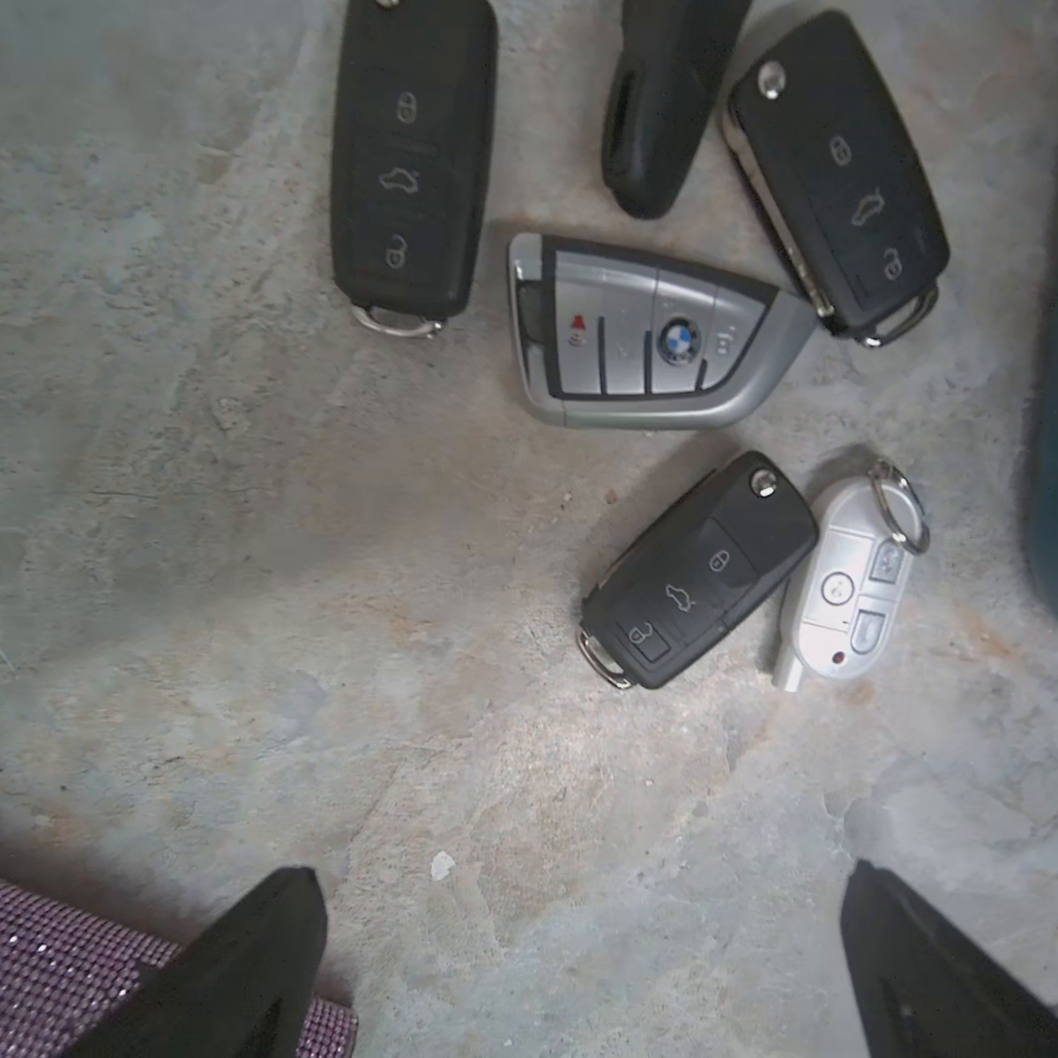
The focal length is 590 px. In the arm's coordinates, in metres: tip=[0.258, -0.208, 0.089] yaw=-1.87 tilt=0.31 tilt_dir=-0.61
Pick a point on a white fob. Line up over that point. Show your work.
White fob: at (847, 585)
Going straight down, the gripper lands at: (563, 689)
Offset right in the picture ≈ 0.077 m
Offset up in the picture ≈ 0.030 m
Picture right, in the arm's axes = (cos(yaw), sin(yaw)) = (cos(-1.87), sin(-1.87)) = (-0.295, -0.956)
Picture up, in the arm's axes = (-sin(yaw), cos(yaw)) = (0.956, -0.295)
Move = offset right * picture right + offset up * picture up = 0.077 * (-0.295, -0.956) + 0.030 * (0.956, -0.295) = (0.006, -0.082) m
New position = tip + move = (0.258, -0.208) + (0.006, -0.082) = (0.264, -0.290) m
Length of the move = sqrt(0.006^2 + (-0.082)^2) = 0.082 m
Lined up before the move (within 0.02 m)? 0.082 >= 0.02, so no
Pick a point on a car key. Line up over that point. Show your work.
Car key: at (729, 541)
Going straight down, the gripper lands at: (563, 689)
Offset right in the picture ≈ 0.042 m
Offset up in the picture ≈ 0.042 m
Picture right, in the arm's axes = (cos(yaw), sin(yaw)) = (cos(-1.87), sin(-1.87)) = (-0.295, -0.956)
Picture up, in the arm's axes = (-sin(yaw), cos(yaw)) = (0.956, -0.295)
Move = offset right * picture right + offset up * picture up = 0.042 * (-0.295, -0.956) + 0.042 * (0.956, -0.295) = (0.028, -0.053) m
New position = tip + move = (0.258, -0.208) + (0.028, -0.053) = (0.286, -0.261) m
Length of the move = sqrt(0.028^2 + (-0.053)^2) = 0.060 m
Lined up before the move (within 0.02 m)? 0.060 >= 0.02, so no
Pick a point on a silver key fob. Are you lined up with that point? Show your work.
Silver key fob: at (652, 343)
Going straight down, the gripper lands at: (563, 689)
Offset right in the picture ≈ 0.022 m
Offset up in the picture ≈ 0.088 m
Picture right, in the arm's axes = (cos(yaw), sin(yaw)) = (cos(-1.87), sin(-1.87)) = (-0.295, -0.956)
Picture up, in the arm's axes = (-sin(yaw), cos(yaw)) = (0.956, -0.295)
Move = offset right * picture right + offset up * picture up = 0.022 * (-0.295, -0.956) + 0.088 * (0.956, -0.295) = (0.078, -0.047) m
New position = tip + move = (0.258, -0.208) + (0.078, -0.047) = (0.336, -0.255) m
Length of the move = sqrt(0.078^2 + (-0.047)^2) = 0.091 m
Lined up (within 0.02 m)? 0.091 >= 0.02, so no
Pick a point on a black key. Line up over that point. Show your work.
Black key: at (817, 137)
Going straight down, the gripper lands at: (563, 689)
Offset right in the picture ≈ 0.058 m
Offset up in the picture ≈ 0.130 m
Picture right, in the arm's axes = (cos(yaw), sin(yaw)) = (cos(-1.87), sin(-1.87)) = (-0.295, -0.956)
Picture up, in the arm's axes = (-sin(yaw), cos(yaw)) = (0.956, -0.295)
Move = offset right * picture right + offset up * picture up = 0.058 * (-0.295, -0.956) + 0.130 * (0.956, -0.295) = (0.107, -0.094) m
New position = tip + move = (0.258, -0.208) + (0.107, -0.094) = (0.365, -0.302) m
Length of the move = sqrt(0.107^2 + (-0.094)^2) = 0.142 m
Lined up before the move (within 0.02 m)? 0.142 >= 0.02, so no
